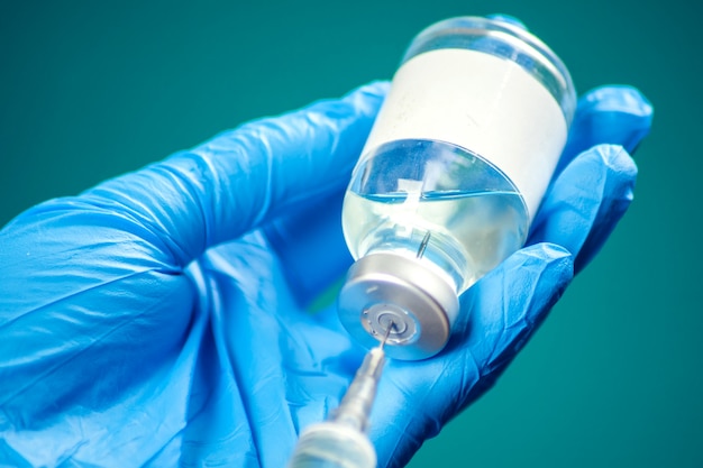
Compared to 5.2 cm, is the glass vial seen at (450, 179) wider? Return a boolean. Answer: False
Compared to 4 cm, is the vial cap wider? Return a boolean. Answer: False
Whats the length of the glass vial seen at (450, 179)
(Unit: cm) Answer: 6.0 cm
